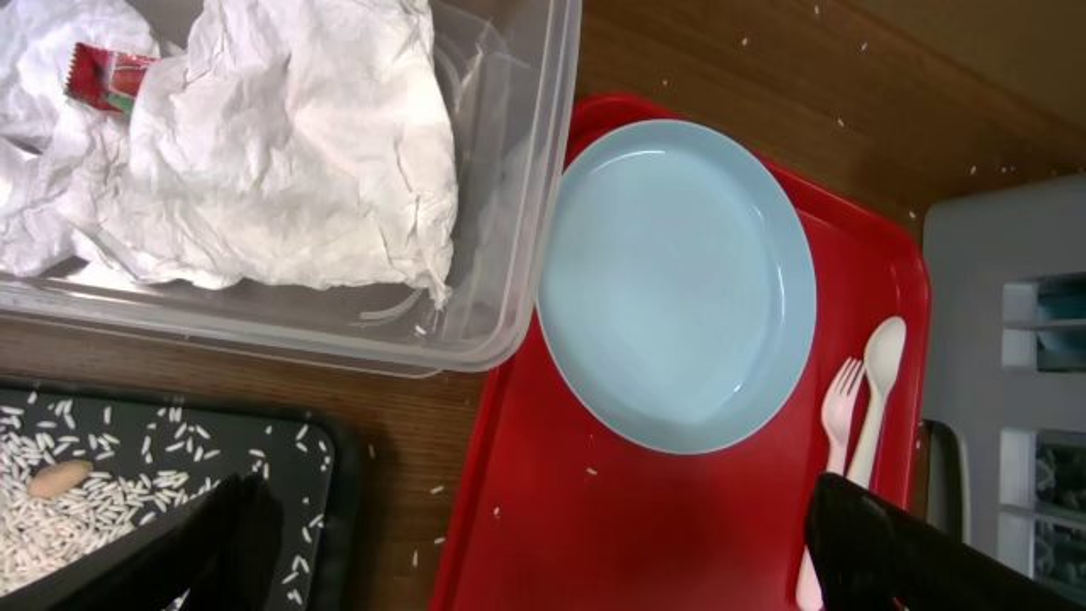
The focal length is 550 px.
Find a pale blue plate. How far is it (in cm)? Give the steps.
Pixel: (676, 289)
Opposite edges: (649, 446), (712, 132)
Span in pixels = √((712 - 649)² + (446 - 132)²) = 320 px
Actual span ≈ 18.4 cm
Distance from the camera = focal length × actual span / span in pixels = 550 × 18.4 / 320 = 31.6 cm
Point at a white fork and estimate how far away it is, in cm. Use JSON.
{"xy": [839, 401], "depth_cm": 35.3}
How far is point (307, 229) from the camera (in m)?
0.235
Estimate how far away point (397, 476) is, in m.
0.260
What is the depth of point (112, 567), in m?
0.062
